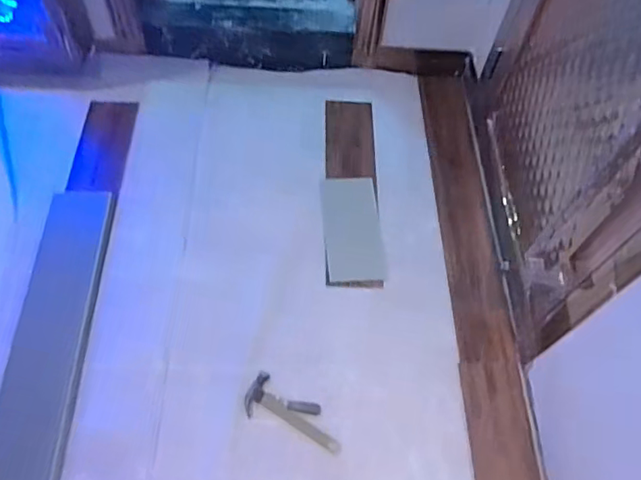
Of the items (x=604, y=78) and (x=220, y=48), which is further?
(x=220, y=48)

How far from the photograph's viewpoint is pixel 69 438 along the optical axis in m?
1.348

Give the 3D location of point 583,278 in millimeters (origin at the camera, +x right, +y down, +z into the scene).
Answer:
(622, 92, 1264)

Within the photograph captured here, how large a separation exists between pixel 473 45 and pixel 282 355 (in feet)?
4.077

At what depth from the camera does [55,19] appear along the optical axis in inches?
64.31

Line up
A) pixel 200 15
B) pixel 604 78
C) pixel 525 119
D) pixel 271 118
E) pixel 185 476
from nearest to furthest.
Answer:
pixel 604 78 < pixel 185 476 < pixel 525 119 < pixel 200 15 < pixel 271 118

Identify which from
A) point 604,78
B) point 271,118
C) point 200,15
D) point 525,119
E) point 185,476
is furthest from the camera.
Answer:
point 271,118

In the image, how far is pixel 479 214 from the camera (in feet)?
5.677

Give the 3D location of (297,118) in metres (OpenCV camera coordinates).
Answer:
(-0.089, -0.466, 2.046)

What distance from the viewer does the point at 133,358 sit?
1.453 m

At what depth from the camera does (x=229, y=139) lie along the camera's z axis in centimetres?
199.9

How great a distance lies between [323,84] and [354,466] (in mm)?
1329

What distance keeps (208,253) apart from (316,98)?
73.4 centimetres

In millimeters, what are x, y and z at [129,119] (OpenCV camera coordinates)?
(-677, -428, 1898)

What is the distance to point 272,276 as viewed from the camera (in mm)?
1670

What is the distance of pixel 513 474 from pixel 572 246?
0.599 metres

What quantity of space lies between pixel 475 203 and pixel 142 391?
1.158 meters

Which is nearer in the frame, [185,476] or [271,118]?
[185,476]

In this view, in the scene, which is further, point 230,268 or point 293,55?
point 293,55

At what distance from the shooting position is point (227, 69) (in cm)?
191.8

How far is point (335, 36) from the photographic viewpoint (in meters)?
1.876

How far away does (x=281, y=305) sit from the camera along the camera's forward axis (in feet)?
5.170

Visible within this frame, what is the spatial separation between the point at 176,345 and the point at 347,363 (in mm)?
480
